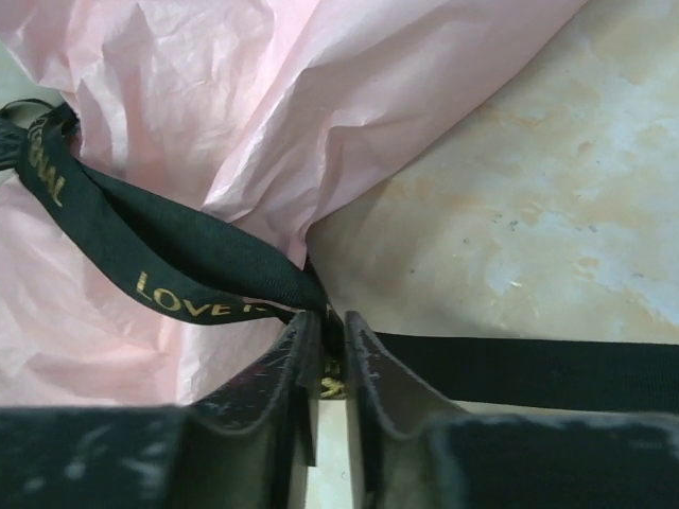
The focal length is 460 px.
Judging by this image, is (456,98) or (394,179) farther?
(394,179)

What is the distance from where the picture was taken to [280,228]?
177mm

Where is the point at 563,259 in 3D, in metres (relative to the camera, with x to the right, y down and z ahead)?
(0.085, 0.002, 0.172)

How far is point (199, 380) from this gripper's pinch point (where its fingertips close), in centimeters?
6.0

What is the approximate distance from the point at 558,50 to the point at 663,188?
0.223ft

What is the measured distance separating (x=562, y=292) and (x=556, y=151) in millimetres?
55

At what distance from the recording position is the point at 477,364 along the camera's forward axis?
182mm

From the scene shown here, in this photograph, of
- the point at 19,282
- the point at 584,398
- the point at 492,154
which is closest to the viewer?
the point at 584,398

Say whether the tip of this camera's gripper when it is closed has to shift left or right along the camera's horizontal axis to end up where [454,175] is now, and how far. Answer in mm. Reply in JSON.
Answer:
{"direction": "right", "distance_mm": 52}

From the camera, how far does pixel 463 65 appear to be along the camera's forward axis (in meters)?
0.153

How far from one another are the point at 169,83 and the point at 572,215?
162 mm

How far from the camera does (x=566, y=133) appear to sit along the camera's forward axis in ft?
0.582

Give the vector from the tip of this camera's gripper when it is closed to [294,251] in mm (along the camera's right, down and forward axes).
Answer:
(-15, -23, 38)

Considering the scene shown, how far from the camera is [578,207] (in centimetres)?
17.2

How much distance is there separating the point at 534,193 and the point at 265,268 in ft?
0.357

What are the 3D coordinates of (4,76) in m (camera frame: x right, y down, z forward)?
(-0.272, -0.145, 0.371)

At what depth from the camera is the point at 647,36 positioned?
0.168m

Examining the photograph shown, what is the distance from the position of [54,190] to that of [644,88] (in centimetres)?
22.1

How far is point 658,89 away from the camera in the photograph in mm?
165

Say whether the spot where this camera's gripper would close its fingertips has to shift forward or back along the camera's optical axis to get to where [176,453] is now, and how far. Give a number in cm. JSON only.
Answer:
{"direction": "back", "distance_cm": 11.3}

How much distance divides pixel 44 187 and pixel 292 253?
0.320 feet

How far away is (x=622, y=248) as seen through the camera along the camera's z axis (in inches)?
6.47

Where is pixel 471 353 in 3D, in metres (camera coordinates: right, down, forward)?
(0.053, 0.040, 0.183)

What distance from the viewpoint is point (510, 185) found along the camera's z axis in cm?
18.4

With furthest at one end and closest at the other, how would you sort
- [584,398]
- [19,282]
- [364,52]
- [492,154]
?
[19,282] > [492,154] > [584,398] > [364,52]

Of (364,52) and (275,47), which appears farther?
(275,47)

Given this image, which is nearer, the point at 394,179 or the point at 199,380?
the point at 199,380
